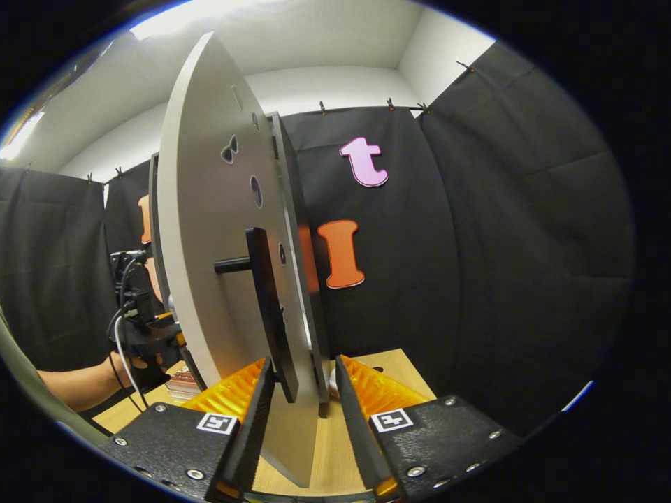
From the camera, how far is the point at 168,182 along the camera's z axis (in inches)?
3.51

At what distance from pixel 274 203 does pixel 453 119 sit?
1.044 m

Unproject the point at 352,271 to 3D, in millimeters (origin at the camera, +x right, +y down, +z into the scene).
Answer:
(72, 93, 920)

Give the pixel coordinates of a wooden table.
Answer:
(334,447)

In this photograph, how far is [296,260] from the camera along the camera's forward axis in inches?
17.49

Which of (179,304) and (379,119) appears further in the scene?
(379,119)

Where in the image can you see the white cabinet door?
[201,279]

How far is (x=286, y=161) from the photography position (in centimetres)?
44.6

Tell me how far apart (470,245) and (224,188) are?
941mm

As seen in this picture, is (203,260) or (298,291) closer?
(203,260)

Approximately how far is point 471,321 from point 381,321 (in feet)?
1.322

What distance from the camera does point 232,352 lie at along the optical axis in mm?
121

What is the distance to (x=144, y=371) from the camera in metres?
0.179

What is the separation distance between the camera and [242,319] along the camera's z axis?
150mm

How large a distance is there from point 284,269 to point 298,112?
1.121m

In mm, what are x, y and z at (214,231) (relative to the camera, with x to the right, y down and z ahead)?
(-79, -15, 131)

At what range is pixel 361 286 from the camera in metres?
0.916

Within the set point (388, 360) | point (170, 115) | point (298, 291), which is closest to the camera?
point (170, 115)

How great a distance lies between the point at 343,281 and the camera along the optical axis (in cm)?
91.6
